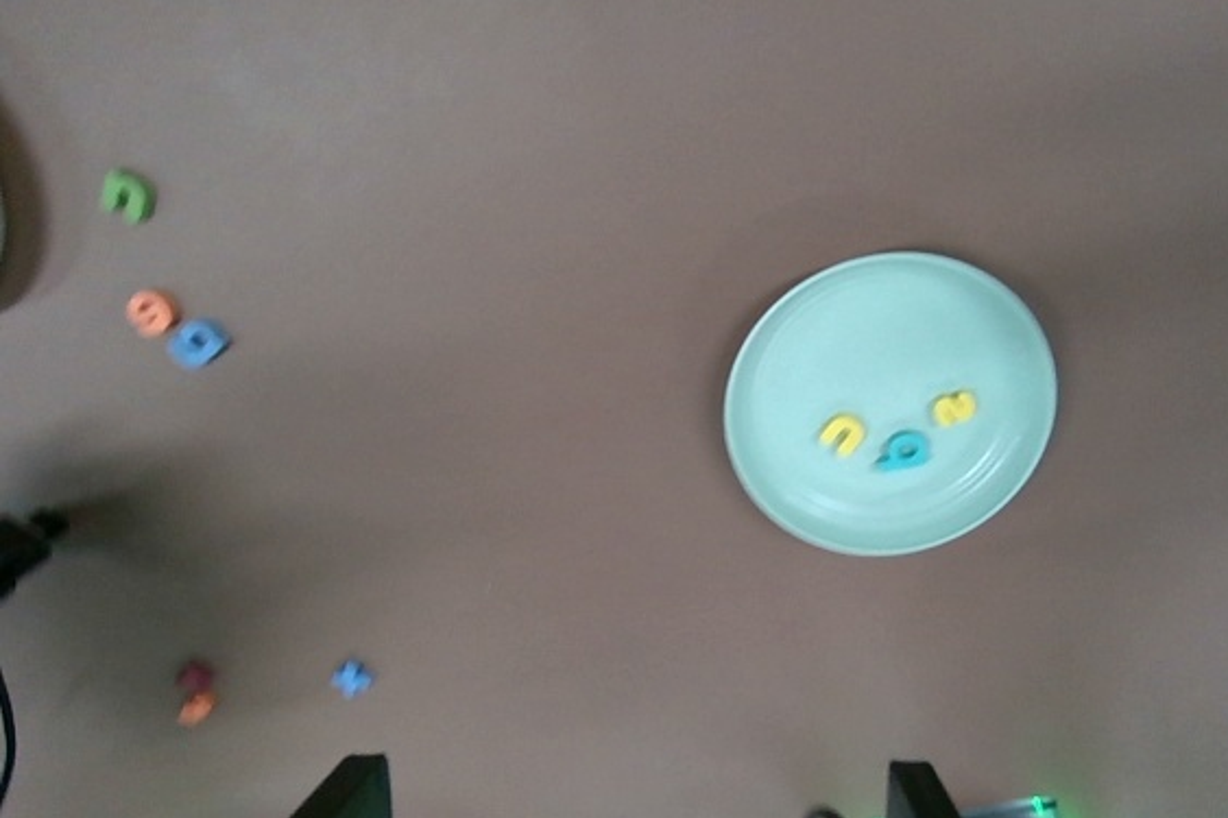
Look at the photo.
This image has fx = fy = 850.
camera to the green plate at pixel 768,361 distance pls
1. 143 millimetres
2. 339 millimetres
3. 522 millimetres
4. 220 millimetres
3. 522 millimetres
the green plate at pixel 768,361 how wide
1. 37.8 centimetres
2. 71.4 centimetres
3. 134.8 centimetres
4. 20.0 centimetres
4. 20.0 centimetres
